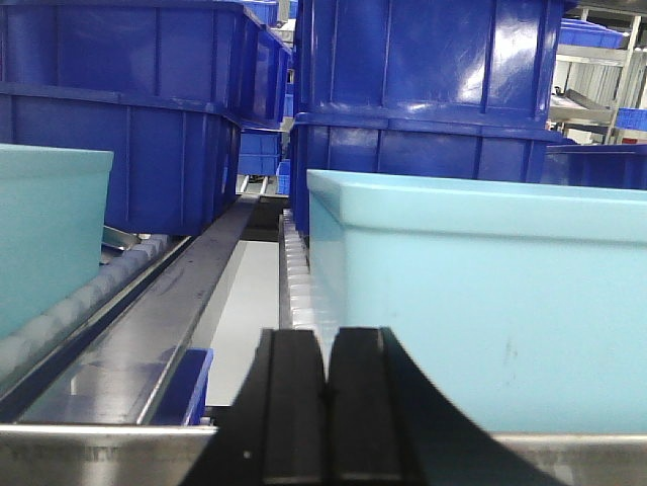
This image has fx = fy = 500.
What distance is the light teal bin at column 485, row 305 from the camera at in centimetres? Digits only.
24.9
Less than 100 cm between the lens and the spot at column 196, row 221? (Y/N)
Y
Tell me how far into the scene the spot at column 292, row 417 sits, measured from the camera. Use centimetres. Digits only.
8.3
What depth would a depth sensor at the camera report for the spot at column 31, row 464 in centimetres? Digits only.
21.1
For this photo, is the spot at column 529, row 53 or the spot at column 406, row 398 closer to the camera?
spot at column 406, row 398
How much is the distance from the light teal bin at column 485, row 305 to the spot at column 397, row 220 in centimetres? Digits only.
6.7
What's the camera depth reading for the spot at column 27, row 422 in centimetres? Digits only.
21.5
